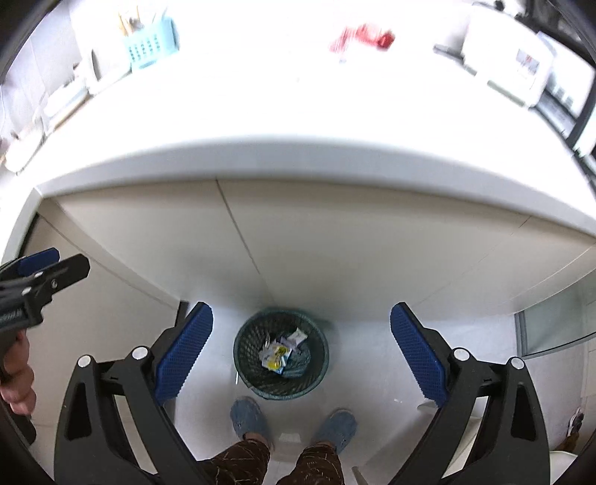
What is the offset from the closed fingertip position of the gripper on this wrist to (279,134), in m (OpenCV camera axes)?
(-0.017, -0.111, 0.015)

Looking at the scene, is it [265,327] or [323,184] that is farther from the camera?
[265,327]

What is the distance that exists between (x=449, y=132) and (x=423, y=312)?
2.098ft

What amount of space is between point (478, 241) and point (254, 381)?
66.4cm

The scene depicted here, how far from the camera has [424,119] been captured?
0.524ft

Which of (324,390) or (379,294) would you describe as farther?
(324,390)

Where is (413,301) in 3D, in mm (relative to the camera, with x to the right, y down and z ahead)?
(279, 148, 525)

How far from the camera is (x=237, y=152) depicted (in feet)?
0.51

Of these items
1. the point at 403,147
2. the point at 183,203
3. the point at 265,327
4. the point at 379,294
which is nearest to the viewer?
the point at 403,147

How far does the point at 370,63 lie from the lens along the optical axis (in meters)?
0.24

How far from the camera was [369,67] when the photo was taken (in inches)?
8.85

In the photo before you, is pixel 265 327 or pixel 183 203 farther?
pixel 265 327

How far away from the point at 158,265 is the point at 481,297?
85.1 cm

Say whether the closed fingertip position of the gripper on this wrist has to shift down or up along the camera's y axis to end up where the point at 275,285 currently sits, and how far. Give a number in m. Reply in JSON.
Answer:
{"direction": "down", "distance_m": 0.052}

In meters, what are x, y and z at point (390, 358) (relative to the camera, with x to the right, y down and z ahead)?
(0.348, 0.460, 0.791)

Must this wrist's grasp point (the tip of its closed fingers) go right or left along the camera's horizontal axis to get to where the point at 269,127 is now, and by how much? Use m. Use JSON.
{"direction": "left", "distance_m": 0.025}

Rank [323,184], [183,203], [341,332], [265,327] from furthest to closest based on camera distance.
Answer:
1. [341,332]
2. [265,327]
3. [183,203]
4. [323,184]

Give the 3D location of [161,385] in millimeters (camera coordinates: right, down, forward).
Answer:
(-47, 47, 54)

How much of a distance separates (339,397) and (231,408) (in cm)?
43.1

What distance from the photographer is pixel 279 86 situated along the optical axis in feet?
0.61

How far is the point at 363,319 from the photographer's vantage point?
73.2 cm

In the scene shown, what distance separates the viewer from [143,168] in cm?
17.0

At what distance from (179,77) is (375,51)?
329mm

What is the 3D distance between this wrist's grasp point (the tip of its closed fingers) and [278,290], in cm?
39.5

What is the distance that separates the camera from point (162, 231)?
31.2cm

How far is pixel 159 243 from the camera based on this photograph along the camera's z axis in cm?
35.6

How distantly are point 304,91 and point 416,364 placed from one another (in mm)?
218
